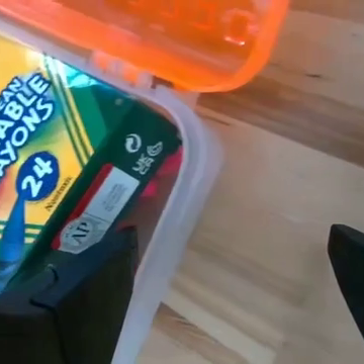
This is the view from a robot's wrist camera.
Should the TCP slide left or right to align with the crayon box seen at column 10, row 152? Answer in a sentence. To reach the crayon box seen at column 10, row 152, the hand has to go left.
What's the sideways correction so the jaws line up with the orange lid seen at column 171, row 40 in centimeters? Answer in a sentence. In the left-right direction, the orange lid seen at column 171, row 40 is displaced from the claw by 2.5 centimetres left.
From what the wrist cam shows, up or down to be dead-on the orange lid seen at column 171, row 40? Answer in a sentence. Going by the hand-eye camera, the hand must shift toward the orange lid seen at column 171, row 40 up.
